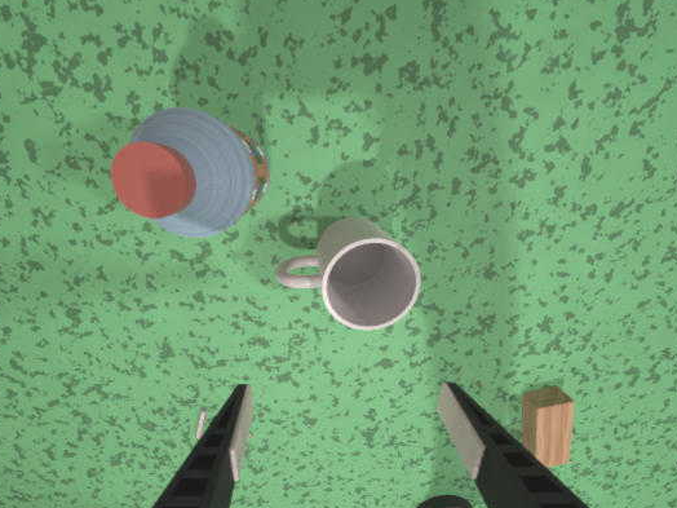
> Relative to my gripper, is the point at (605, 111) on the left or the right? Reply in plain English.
With the gripper as reference, the point at (605, 111) sits to the right.
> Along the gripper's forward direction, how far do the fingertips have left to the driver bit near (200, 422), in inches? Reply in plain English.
Along the gripper's pointing direction, the driver bit near (200, 422) lies ahead of the fingertips by 7 in.
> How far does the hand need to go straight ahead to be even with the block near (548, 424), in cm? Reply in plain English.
The fingertips would draw level with the block near (548, 424) after a forward move of 16 cm.
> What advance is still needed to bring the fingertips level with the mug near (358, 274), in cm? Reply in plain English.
To be level with the mug near (358, 274), the gripper must still advance 18 cm.
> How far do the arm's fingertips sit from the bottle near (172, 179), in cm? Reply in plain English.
The straight-line distance between the gripper tips and the bottle near (172, 179) is 12 cm.
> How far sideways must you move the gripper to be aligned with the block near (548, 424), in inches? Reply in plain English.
The lateral move that lines the hand up with the block near (548, 424) is 10 in to the right.
